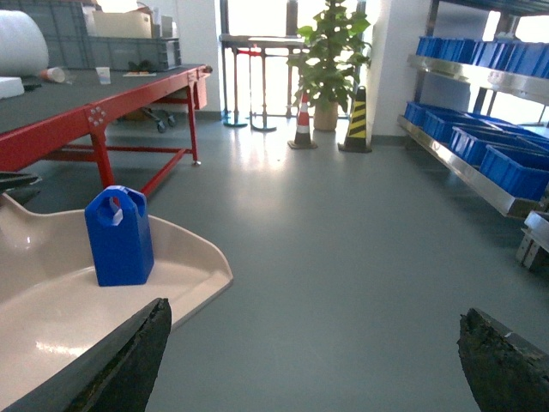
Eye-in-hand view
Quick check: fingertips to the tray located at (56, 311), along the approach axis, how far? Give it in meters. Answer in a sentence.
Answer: In the pointing direction, the distance still to close between the jaws and the tray located at (56, 311) is 0.135 meters.
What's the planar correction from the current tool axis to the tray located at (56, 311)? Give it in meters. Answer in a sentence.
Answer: Aiming the tool tip at the tray located at (56, 311) without moving forward requires 0.210 meters to the left and 0.153 meters down.
